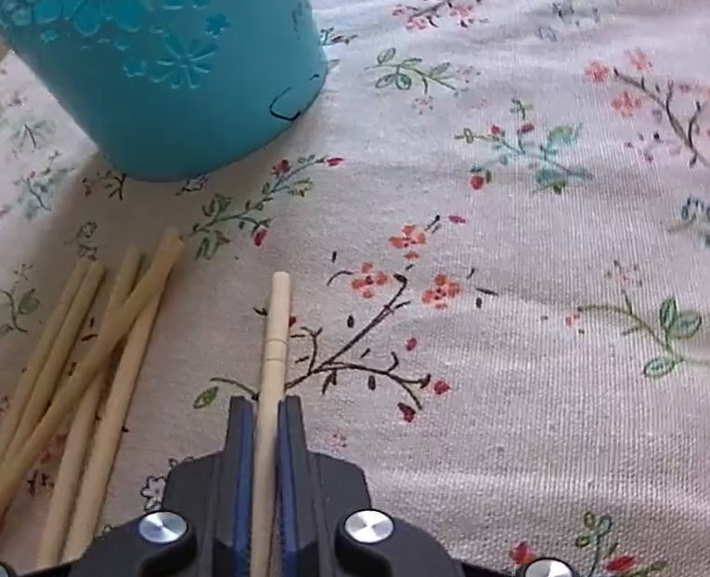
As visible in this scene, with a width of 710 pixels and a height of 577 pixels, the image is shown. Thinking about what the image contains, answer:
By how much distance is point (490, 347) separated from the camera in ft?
0.419

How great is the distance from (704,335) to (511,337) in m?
0.047

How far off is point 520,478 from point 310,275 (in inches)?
3.08

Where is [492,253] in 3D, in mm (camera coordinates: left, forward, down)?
(-35, 143, -9)

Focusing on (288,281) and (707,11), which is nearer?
(288,281)

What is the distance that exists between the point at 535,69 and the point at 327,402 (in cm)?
13.4

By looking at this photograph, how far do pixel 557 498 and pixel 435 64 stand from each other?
15.3cm

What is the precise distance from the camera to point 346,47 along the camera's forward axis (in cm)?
22.0

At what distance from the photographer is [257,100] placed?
0.588 ft

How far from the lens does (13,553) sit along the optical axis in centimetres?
12.1

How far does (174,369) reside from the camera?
14.6 centimetres

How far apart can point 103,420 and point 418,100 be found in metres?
0.142

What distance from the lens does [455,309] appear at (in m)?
0.136

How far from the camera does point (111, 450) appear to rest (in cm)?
13.4

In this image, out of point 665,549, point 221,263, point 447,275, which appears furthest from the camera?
point 221,263

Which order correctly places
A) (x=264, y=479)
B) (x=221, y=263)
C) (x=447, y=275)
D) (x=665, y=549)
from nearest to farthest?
(x=665, y=549) < (x=264, y=479) < (x=447, y=275) < (x=221, y=263)

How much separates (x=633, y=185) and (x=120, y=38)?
15.0 cm

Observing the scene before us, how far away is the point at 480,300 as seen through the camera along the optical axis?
0.136 metres

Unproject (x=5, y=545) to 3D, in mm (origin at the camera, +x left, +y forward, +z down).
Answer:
(92, 123, 72)

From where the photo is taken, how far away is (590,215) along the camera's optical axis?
0.467 feet

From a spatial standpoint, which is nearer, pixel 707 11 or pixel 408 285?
pixel 408 285

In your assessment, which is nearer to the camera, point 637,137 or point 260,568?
point 260,568

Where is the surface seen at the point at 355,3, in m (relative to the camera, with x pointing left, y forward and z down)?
(-0.004, 0.239, -0.130)
